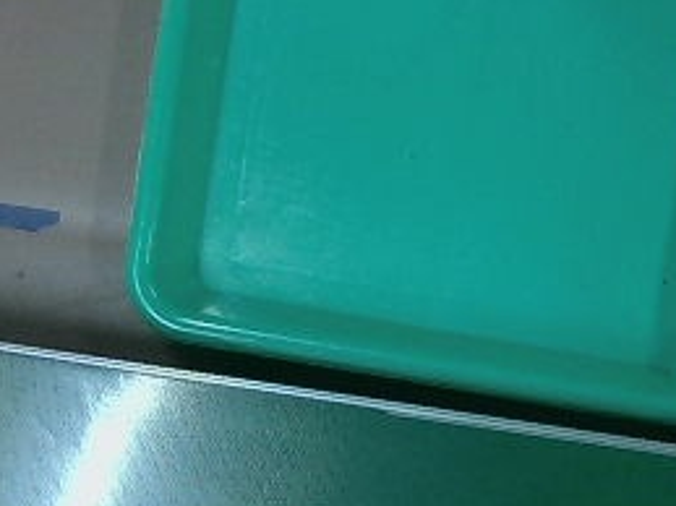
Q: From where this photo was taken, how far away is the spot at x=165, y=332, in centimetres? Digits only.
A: 49.9
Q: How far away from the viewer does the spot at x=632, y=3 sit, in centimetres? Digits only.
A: 49.0
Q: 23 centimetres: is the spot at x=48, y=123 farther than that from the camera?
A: Yes
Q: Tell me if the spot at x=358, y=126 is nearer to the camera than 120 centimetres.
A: Yes
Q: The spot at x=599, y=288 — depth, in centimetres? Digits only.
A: 48.9
